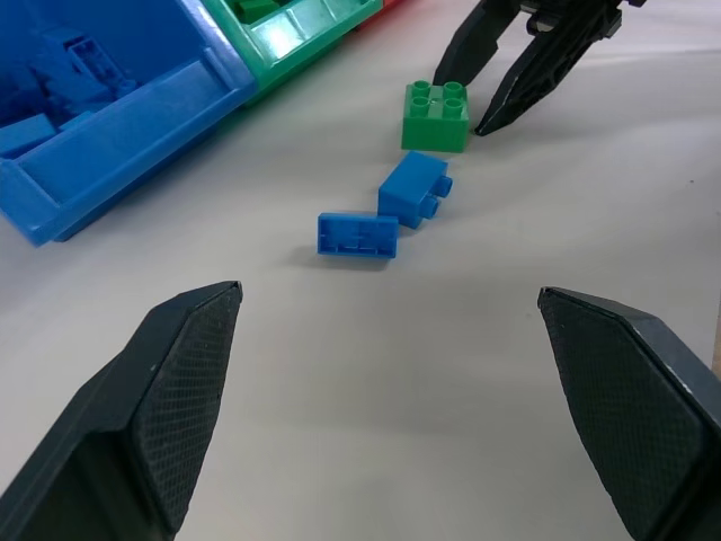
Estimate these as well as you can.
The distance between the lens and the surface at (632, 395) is 6.9cm.
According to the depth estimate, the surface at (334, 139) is 23.4cm from the camera.
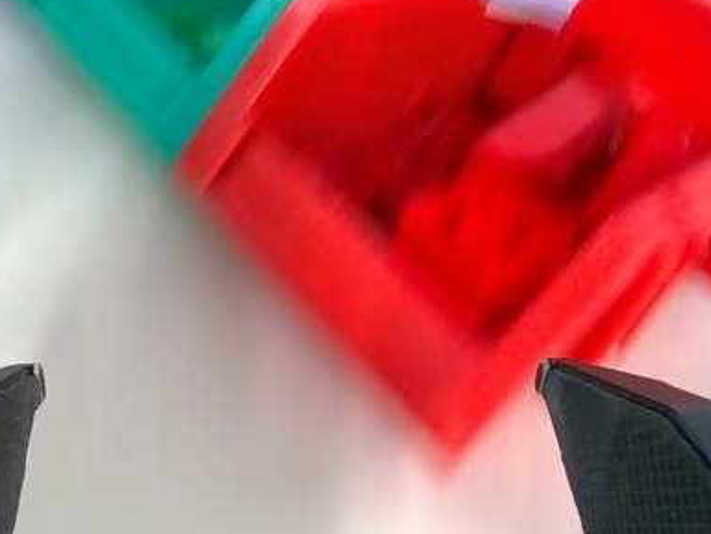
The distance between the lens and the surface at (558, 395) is 10.3cm.
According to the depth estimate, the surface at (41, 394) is 10.6cm from the camera.
